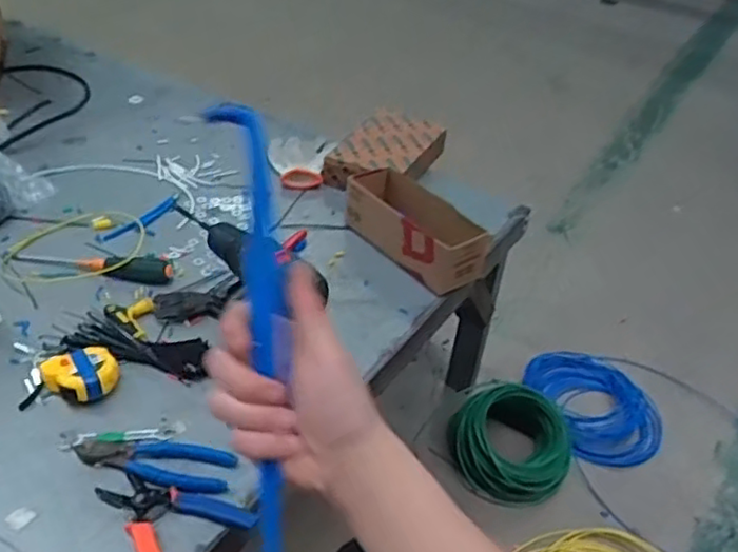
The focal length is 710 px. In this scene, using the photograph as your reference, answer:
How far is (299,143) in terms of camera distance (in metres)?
1.321

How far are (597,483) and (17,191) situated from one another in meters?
1.174

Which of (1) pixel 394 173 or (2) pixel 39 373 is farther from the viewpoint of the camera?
(1) pixel 394 173

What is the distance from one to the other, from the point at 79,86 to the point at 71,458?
1047mm

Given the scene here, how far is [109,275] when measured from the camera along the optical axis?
1.000 m

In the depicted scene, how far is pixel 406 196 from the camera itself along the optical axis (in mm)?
1173

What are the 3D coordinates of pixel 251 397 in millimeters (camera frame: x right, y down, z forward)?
(-74, 77, 447)

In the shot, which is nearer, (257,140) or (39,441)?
(257,140)

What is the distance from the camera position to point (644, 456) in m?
1.446

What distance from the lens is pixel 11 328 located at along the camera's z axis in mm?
908

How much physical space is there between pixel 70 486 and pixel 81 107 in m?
0.947

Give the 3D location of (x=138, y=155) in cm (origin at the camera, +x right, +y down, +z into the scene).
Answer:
(-43.4, -22.8, 133.0)

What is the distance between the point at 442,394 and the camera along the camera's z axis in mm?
1554

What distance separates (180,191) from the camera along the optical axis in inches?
47.77

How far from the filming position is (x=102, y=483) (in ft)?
2.365

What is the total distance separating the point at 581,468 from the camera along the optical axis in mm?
1389

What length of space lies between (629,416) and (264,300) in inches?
50.59

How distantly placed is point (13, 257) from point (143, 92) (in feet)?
2.072

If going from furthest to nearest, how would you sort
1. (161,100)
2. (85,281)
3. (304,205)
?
(161,100)
(304,205)
(85,281)

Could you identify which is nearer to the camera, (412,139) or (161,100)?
(412,139)

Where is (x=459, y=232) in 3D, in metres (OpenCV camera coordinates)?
(0.144, -0.070, 1.126)

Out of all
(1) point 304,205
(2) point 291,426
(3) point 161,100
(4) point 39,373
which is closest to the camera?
(2) point 291,426

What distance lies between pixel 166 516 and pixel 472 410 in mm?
753
